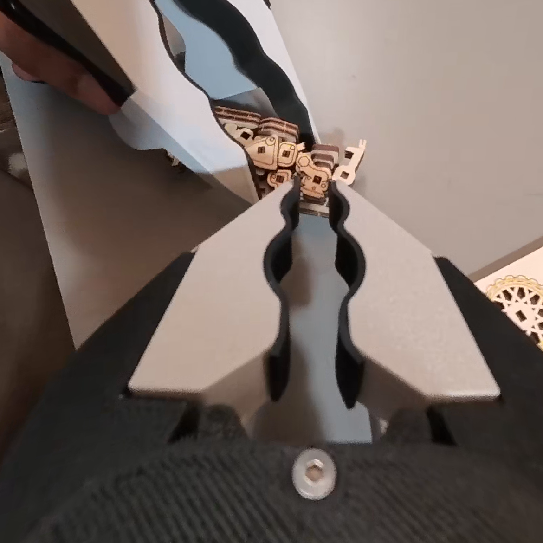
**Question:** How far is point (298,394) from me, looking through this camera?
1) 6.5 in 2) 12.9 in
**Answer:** 1) 6.5 in

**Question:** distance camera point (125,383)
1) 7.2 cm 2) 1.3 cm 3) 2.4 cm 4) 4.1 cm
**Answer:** 1) 7.2 cm

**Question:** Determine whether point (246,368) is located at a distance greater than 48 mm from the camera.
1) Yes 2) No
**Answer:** 1) Yes

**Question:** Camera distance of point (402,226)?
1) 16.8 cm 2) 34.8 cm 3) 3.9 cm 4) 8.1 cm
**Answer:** 1) 16.8 cm

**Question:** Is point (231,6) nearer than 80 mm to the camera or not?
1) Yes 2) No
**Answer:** 2) No

